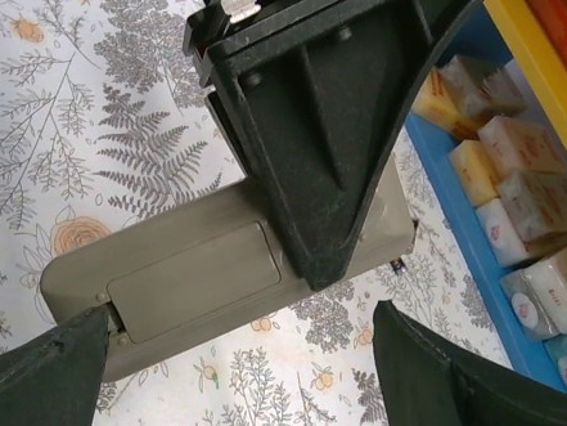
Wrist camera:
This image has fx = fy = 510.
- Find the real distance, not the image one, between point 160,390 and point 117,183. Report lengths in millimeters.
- 143 millimeters.
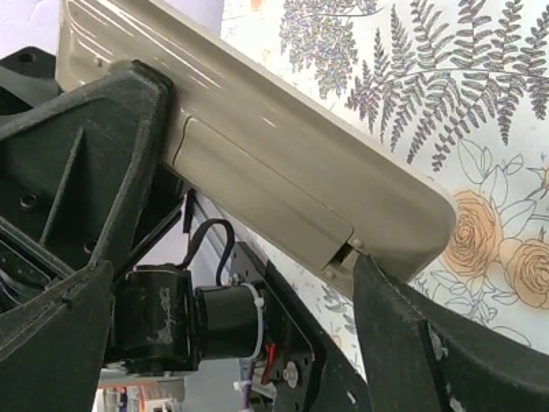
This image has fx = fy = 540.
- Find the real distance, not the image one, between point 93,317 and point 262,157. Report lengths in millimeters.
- 60 millimeters.
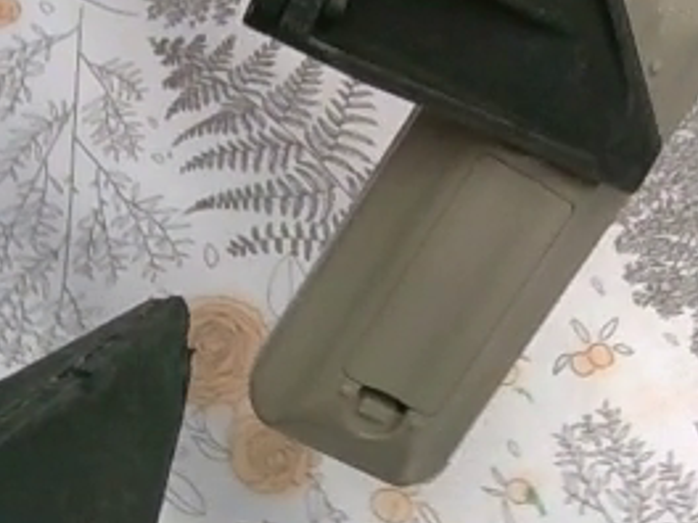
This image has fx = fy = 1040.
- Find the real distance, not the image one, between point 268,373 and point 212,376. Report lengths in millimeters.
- 132 millimeters.
